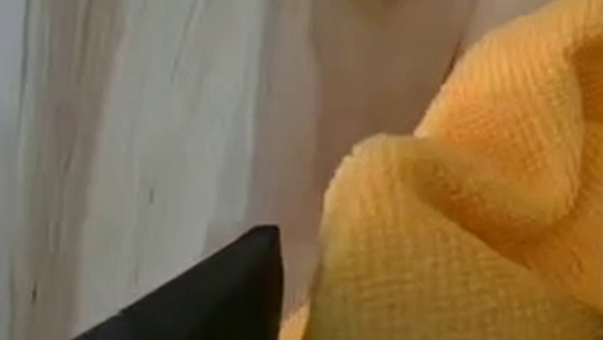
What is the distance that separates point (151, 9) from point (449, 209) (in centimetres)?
7.1

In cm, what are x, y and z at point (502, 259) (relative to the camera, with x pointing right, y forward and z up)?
(3.2, 10.7, -1.4)

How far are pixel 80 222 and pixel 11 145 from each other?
2.4 cm

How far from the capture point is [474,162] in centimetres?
11.5

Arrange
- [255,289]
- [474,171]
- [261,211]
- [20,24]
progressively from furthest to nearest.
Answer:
[261,211], [20,24], [474,171], [255,289]

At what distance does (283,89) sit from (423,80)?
2.9 cm

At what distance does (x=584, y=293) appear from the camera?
12.2 centimetres

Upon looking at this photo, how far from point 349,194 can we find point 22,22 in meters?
0.08

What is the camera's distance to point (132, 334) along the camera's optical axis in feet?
0.24

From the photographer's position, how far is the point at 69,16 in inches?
5.55

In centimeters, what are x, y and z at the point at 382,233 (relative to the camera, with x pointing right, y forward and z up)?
(1.2, 10.4, -0.9)

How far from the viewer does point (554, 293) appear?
0.11m

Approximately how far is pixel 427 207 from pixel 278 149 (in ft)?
0.18

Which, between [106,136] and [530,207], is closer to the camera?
[530,207]

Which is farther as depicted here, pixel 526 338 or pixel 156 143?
pixel 156 143

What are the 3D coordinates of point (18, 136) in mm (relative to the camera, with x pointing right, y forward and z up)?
(-60, 157, 7)

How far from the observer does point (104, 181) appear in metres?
0.16

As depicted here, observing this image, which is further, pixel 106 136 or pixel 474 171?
pixel 106 136

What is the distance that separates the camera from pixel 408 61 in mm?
141

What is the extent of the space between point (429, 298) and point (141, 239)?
0.284ft

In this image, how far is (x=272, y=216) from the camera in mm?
165

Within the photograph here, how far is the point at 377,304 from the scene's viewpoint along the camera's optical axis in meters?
0.11

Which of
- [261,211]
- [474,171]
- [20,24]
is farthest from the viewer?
[261,211]
